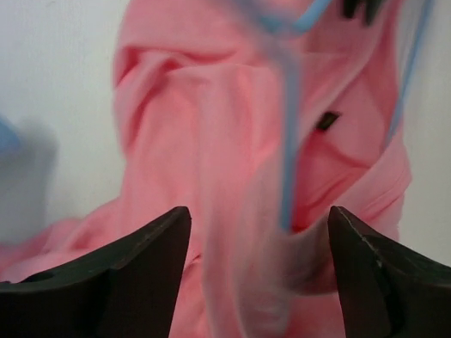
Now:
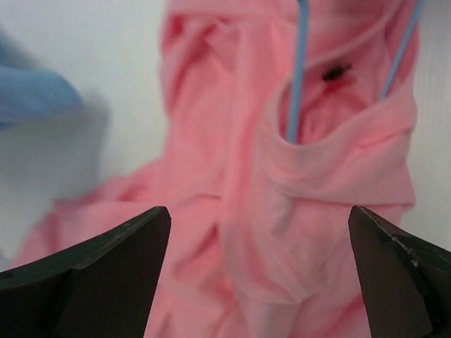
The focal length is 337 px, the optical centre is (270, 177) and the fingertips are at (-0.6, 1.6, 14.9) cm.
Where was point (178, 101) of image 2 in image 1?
[136, 138]
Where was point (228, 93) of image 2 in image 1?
[193, 131]
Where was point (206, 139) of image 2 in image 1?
[170, 180]
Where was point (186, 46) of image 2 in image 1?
[144, 81]
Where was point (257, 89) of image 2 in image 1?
[225, 132]
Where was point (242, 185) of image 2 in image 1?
[220, 229]
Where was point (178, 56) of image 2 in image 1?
[134, 90]
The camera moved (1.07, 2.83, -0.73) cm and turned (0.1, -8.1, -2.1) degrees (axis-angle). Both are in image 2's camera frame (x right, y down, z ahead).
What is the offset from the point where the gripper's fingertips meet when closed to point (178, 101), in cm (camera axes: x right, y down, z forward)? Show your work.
In image 1: (136, 138)
Lens distortion: small
With the camera's turn undone = (136, 138) rotated by (-0.1, 8.1, 2.1) degrees = (190, 136)
Parallax in y = 136 - 101 = 35 px
Pixels from centre = 136 - 177 = -41 px
Depth = (focal length * move down - pixels from centre * move ahead) / parallax = (337 * 2.83 - (-41) * (-0.73)) / 35 = (953.71 - 29.93) / 35 = 923.78 / 35 = 26.4 cm
Right of the camera = (x - centre x) * depth / focal length = (178 - 270) * 26.4 / 337 = -7.2 cm
Down from the camera = (y - centre y) * depth / focal length = (101 - 177) * 26.4 / 337 = -6.0 cm
Offset = (right, down, depth) - fingertips = (-7.2, -6.0, 26.4) - (-0.6, 1.6, 14.9) = (-6.6, -7.6, 11.5) cm
If I closed now, would that point be between the fingertips? no
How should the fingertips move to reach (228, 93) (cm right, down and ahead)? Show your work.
In image 1: (193, 131)
Lens distortion: small
With the camera's turn undone = (193, 131) rotated by (-0.1, 8.1, 2.1) degrees = (244, 131)
Parallax in y = 131 - 93 = 38 px
Pixels from centre = 131 - 177 = -46 px
Depth = (focal length * move down - pixels from centre * move ahead) / parallax = (337 * 2.83 - (-46) * (-0.73)) / 38 = (953.71 - 33.58) / 38 = 920.13 / 38 = 24.2 cm
Right of the camera = (x - centre x) * depth / focal length = (228 - 270) * 24.2 / 337 = -3.0 cm
Down from the camera = (y - centre y) * depth / focal length = (93 - 177) * 24.2 / 337 = -6.0 cm
Offset = (right, down, depth) - fingertips = (-3.0, -6.0, 24.2) - (-0.6, 1.6, 14.9) = (-2.4, -7.6, 9.3) cm
If I closed now, would that point be between the fingertips? no
